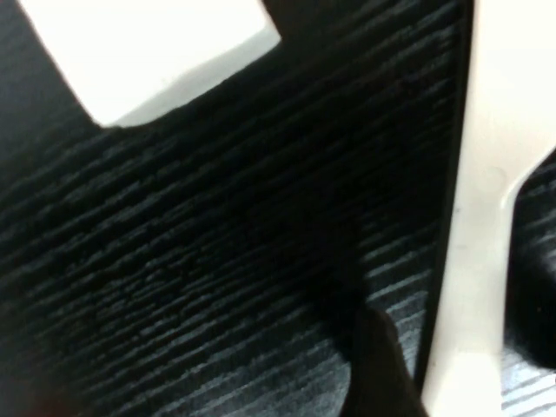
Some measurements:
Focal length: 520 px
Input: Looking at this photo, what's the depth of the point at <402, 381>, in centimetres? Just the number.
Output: 8.1
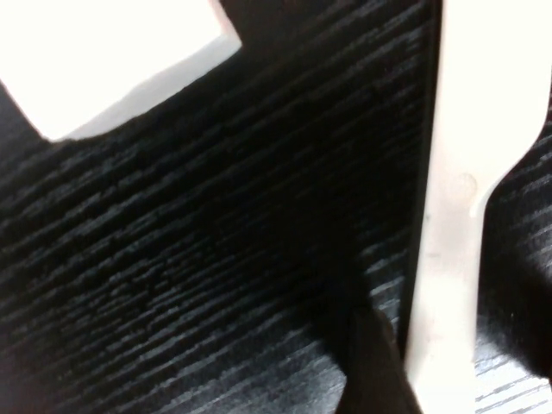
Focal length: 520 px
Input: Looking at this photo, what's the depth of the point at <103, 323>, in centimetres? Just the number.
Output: 12.8
